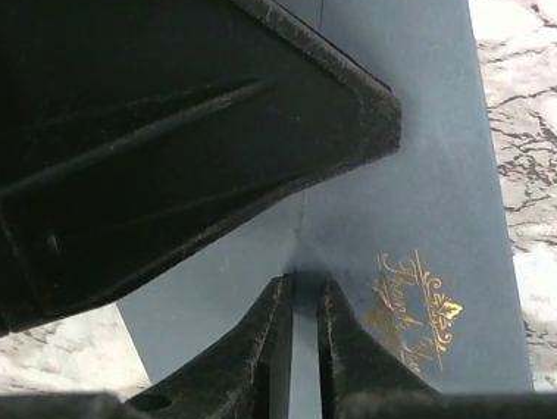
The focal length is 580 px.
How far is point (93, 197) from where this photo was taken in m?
0.093

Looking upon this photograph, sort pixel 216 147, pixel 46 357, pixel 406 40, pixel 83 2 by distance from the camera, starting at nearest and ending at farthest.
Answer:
pixel 83 2
pixel 216 147
pixel 406 40
pixel 46 357

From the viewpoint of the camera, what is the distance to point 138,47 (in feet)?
0.278

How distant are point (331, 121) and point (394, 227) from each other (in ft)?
0.134

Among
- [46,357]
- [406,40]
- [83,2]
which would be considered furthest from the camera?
[46,357]

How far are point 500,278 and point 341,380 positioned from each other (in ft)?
0.234

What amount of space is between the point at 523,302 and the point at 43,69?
0.118m

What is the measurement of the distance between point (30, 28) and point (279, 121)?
0.143ft

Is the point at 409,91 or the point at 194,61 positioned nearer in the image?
the point at 194,61

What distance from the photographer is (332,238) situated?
0.480ft

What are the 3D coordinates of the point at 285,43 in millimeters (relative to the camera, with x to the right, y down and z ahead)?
(1, -28, 97)

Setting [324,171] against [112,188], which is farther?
[324,171]

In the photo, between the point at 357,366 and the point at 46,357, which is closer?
the point at 357,366

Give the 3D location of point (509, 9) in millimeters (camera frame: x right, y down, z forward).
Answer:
(48, -41, 116)

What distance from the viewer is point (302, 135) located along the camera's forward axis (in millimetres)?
109

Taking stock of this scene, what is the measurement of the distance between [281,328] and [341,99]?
0.052m

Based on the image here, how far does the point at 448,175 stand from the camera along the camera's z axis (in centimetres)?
13.2

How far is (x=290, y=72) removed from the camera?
0.101m

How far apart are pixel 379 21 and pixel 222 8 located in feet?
0.156

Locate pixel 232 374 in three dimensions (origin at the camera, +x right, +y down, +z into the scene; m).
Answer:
(-0.007, 0.025, 0.088)

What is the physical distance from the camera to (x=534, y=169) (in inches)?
4.97

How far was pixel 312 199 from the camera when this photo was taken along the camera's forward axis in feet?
0.472

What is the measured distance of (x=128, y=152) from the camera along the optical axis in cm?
9.1
